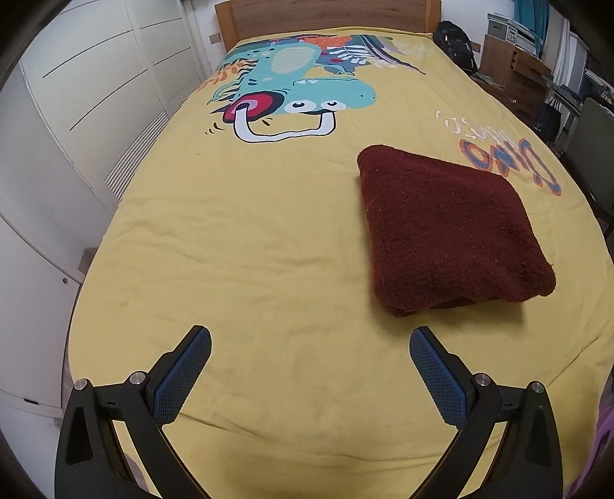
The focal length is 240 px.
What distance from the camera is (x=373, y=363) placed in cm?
25.3

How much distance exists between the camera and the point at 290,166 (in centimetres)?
41.5

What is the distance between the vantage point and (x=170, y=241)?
1.223ft

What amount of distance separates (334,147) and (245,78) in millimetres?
702

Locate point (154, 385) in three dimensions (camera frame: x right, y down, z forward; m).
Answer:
(-0.054, 0.044, 0.061)

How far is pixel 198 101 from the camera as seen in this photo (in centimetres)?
71.5

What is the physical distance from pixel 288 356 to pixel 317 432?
10.1 cm

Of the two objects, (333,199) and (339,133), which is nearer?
(333,199)

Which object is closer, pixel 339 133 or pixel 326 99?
pixel 339 133

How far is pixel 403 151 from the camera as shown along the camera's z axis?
12.09 inches

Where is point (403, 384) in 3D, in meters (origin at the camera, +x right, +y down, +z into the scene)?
(0.110, 0.146, 0.236)

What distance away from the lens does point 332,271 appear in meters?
0.311

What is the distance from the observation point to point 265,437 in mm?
220

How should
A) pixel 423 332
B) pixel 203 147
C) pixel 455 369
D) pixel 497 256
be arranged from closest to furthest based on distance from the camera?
pixel 455 369 < pixel 423 332 < pixel 497 256 < pixel 203 147

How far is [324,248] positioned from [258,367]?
180 mm

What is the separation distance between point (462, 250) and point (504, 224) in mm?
91

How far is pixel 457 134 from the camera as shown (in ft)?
1.447
